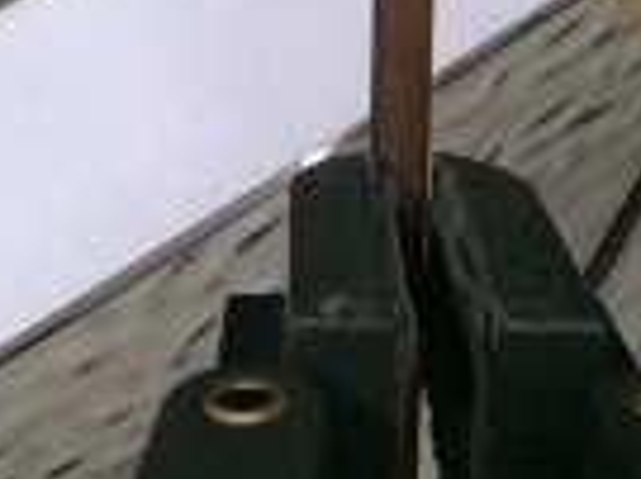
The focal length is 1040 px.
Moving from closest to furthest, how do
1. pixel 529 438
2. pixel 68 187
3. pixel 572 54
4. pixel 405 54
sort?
pixel 529 438 < pixel 405 54 < pixel 572 54 < pixel 68 187

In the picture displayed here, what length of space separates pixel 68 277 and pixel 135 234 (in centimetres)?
2.1

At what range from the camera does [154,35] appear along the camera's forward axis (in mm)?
311

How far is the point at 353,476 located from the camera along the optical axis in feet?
0.245

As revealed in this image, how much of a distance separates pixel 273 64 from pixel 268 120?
2.0 cm

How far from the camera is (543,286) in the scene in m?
0.077

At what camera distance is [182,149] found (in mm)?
292

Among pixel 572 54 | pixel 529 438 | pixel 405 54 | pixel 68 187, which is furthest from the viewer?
pixel 68 187

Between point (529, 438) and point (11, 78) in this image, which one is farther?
point (11, 78)

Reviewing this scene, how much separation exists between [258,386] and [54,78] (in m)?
0.255

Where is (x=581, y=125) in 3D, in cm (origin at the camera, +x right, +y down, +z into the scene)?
(6.7, -2.9, 26.4)

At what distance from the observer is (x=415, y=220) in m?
0.098

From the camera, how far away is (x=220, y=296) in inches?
8.51

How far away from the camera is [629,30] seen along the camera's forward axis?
0.786 feet

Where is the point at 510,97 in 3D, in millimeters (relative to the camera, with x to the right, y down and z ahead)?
(42, -32, 229)

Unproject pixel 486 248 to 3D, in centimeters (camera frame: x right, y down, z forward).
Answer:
(1.3, 0.1, 8.2)

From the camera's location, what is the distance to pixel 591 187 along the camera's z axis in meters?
0.272

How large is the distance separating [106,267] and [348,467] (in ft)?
0.689

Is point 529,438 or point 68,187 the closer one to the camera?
point 529,438

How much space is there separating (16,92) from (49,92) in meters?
0.010

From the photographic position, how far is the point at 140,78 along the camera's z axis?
304 millimetres
